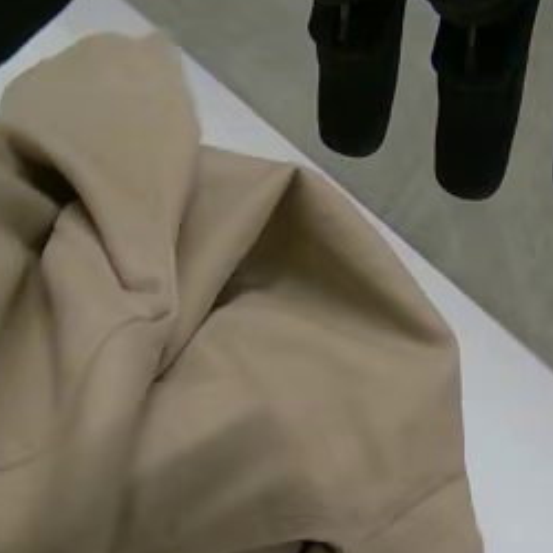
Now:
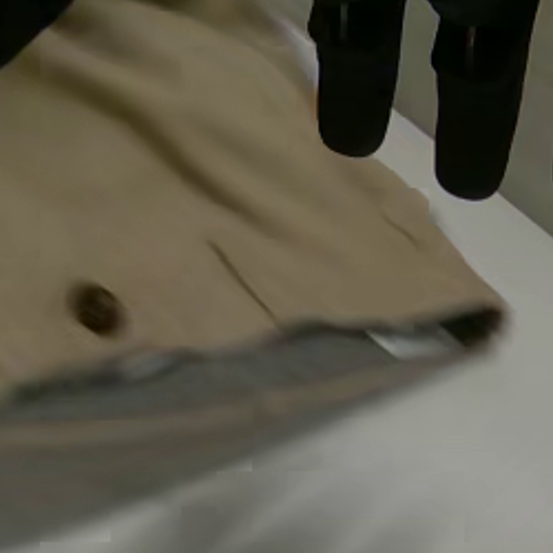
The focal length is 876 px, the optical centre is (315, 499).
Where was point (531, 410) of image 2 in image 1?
out of view
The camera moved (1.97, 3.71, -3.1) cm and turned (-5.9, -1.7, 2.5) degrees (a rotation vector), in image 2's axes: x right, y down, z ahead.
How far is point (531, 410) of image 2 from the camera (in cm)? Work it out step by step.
Same point in image 1: out of view, so can't triangulate
Estimated depth ≈ 43.0 cm
